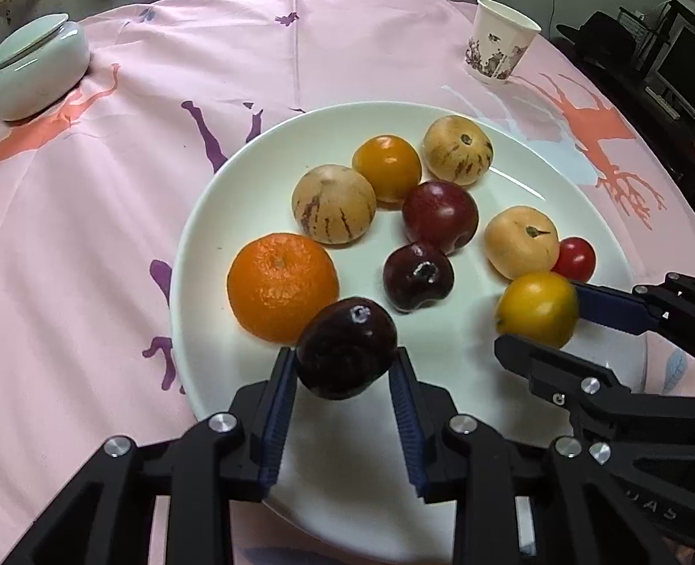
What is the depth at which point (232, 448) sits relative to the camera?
2.91 inches

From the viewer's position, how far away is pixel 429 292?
6.29 inches

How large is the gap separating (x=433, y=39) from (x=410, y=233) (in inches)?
12.85

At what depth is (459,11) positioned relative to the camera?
0.414 meters

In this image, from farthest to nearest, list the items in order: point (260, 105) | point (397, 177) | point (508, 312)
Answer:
point (260, 105)
point (397, 177)
point (508, 312)

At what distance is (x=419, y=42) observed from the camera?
341 mm

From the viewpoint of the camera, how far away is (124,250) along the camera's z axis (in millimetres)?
174

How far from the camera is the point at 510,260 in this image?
0.175 metres

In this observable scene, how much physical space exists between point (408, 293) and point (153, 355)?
12.6 cm

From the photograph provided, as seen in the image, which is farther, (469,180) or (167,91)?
(167,91)

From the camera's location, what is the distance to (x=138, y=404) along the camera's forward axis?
140mm

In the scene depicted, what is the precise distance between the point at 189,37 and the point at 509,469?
0.443 m

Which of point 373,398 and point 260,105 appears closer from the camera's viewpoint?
point 373,398

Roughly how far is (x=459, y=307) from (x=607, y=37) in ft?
3.944

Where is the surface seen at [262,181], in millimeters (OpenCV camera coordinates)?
(-45, -54, 182)

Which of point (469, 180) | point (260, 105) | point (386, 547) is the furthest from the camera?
point (260, 105)

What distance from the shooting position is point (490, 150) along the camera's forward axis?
202 millimetres

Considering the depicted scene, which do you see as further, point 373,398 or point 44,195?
point 44,195

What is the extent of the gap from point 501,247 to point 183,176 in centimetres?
19.9

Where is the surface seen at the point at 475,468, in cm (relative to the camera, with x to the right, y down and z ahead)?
(2.7, 4.0, 6.4)

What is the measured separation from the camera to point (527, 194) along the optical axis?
22.0 centimetres

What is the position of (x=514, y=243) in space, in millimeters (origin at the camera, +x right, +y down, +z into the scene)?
(88, -19, 172)

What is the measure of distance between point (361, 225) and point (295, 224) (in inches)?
1.48
